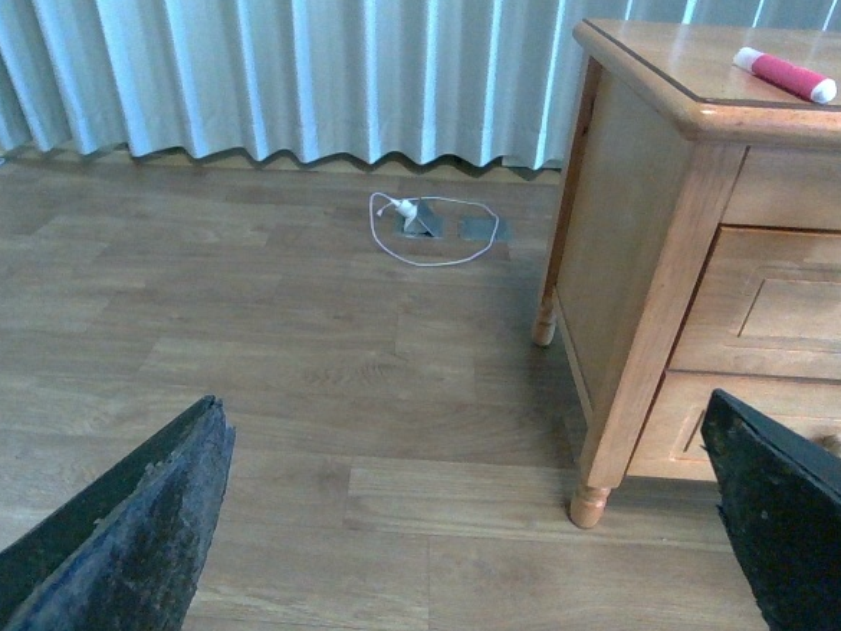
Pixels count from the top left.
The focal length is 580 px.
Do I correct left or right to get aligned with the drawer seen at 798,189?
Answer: To center on the drawer seen at 798,189, the arm must translate right.
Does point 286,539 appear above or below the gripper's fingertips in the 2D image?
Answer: In the 2D image, point 286,539 is below the gripper's fingertips.
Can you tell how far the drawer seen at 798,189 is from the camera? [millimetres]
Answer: The drawer seen at 798,189 has a depth from the camera of 430 mm.
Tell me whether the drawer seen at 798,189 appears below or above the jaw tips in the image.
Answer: In the image, the drawer seen at 798,189 is above the jaw tips.
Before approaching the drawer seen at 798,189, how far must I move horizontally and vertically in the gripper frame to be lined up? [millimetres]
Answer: The alignment correction needed for the drawer seen at 798,189 in the end effector's frame is 289 mm to the right and 72 mm down.
